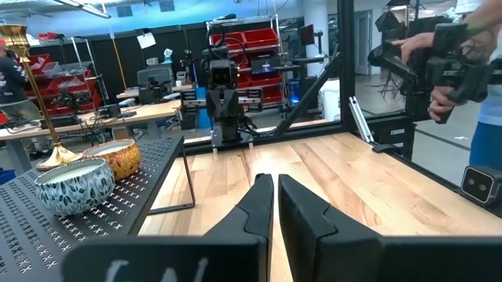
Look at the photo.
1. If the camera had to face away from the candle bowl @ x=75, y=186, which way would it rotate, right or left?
Right.
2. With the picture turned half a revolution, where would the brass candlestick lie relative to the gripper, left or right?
Right.
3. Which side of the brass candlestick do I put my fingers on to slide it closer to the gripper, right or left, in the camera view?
Left.
